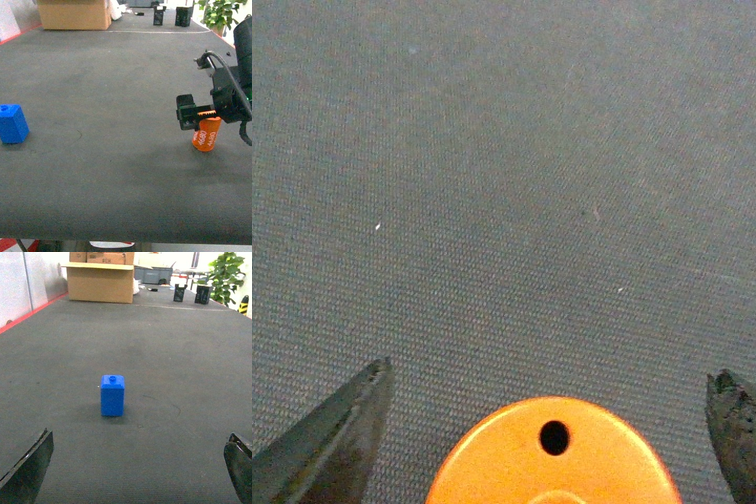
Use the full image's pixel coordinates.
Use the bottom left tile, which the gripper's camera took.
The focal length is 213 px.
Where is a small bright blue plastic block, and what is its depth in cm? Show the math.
Position in the image: (112, 395)
Edges: (112, 375), (112, 416)
Apparent size = 416 - 375 = 41 px
Actual size ≈ 8.3 cm
Distance from the camera = focal length · actual size / apparent size = 213 · 8.3 / 41 = 43.1 cm
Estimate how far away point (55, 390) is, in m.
0.503
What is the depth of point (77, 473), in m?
0.319
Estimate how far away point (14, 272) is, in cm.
100.1
